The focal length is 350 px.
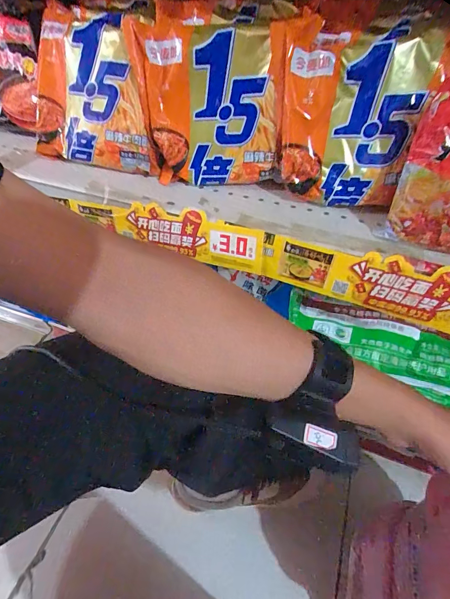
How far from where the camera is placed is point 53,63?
15.91 inches

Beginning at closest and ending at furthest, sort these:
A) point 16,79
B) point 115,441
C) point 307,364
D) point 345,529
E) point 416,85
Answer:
point 307,364, point 416,85, point 115,441, point 16,79, point 345,529

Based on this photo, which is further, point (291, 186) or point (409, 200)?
point (291, 186)

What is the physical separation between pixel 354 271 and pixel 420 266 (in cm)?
5.6

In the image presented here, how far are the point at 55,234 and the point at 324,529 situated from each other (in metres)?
0.669

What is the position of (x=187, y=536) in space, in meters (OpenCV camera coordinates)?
(-0.069, 0.432, 0.650)

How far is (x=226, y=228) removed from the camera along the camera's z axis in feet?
1.163

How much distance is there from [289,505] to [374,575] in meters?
0.160

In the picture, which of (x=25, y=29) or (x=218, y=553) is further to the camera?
(x=218, y=553)

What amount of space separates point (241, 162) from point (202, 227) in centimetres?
8.5

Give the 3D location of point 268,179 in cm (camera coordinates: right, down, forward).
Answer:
(4.8, -13.3, 37.7)

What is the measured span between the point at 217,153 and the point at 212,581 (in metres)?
0.689

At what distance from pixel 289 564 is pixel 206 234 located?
59.8cm

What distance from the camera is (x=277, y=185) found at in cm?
37.2

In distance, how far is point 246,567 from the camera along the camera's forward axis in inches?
24.46

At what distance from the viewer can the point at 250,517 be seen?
0.655 meters

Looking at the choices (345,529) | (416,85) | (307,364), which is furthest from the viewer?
(345,529)

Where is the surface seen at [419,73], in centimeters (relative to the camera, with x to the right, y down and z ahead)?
(17.2, -20.0, 29.8)

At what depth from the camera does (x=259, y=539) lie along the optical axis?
2.096 feet

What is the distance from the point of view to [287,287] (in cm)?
52.1

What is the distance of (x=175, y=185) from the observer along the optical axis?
405 mm

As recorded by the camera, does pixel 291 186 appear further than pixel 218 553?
No

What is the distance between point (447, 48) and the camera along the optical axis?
294mm
